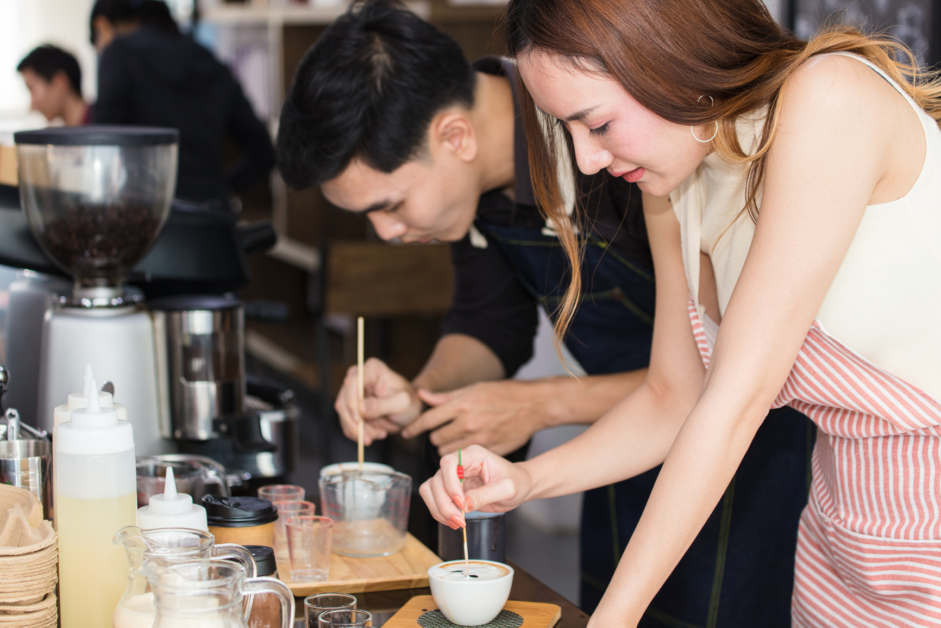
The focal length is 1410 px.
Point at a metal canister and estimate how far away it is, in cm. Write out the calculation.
Pixel: (201, 362)
Opposite edges: (201, 297), (201, 440)
Span in the image = 440 - 297 = 143 px
Actual span ~ 16.5 cm
Depth = focal length * actual span / span in the image = 1410 * 16.5 / 143 = 162.7 cm
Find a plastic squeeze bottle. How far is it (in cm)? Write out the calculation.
Pixel: (74, 406)
Opposite edges: (54, 526), (89, 365)
Span in the image = sqrt((89 - 54)**2 + (526 - 365)**2) = 165 px
Actual span ~ 15.0 cm
Depth = focal length * actual span / span in the image = 1410 * 15.0 / 165 = 128.2 cm
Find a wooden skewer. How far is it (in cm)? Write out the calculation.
Pixel: (359, 386)
Opposite edges: (359, 316), (361, 469)
Span in the image = sqrt((361 - 359)**2 + (469 - 316)**2) = 153 px
Actual span ~ 17.0 cm
Depth = focal length * actual span / span in the image = 1410 * 17.0 / 153 = 156.7 cm
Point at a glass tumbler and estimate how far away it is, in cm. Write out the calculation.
Pixel: (367, 511)
Opposite edges: (335, 474), (400, 549)
Span in the image = sqrt((400 - 335)**2 + (549 - 474)**2) = 99 px
Actual span ~ 10.2 cm
Depth = focal length * actual span / span in the image = 1410 * 10.2 / 99 = 145.3 cm
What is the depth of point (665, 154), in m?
1.351
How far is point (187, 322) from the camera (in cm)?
161.9
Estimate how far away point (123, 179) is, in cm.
161.9
